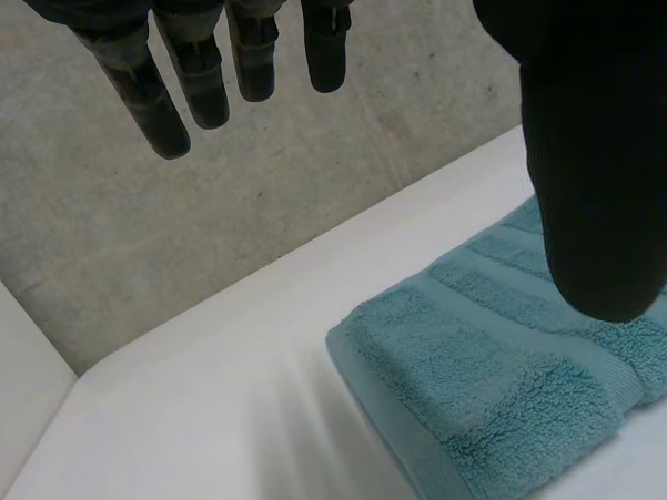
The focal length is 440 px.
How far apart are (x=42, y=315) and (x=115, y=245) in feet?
0.457

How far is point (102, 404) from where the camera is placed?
48.9 cm

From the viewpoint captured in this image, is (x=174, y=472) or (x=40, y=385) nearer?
(x=174, y=472)

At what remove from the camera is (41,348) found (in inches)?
22.79

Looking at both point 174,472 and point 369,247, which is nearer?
point 174,472

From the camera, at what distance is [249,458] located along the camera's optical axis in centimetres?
28.9

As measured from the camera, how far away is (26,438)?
460 mm

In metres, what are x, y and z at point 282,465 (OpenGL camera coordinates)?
(-0.032, -0.133, -0.268)

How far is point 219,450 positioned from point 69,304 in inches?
16.83

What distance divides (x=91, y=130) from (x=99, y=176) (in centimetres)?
6.2

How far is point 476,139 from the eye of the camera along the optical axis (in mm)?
736

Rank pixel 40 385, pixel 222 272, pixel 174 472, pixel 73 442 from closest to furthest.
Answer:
pixel 174 472
pixel 73 442
pixel 40 385
pixel 222 272

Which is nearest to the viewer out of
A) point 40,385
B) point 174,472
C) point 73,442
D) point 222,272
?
point 174,472

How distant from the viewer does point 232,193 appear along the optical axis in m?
0.649

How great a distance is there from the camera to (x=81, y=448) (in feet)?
1.356

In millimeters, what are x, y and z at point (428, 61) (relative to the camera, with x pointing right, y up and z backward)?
(152, 301, -690)

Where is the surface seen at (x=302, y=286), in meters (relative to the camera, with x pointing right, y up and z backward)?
(-0.038, -0.045, -0.540)

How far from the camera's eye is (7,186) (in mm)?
574

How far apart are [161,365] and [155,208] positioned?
0.758ft

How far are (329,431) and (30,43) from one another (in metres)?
0.600

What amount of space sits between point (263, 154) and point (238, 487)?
0.482m

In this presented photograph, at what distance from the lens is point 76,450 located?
415mm
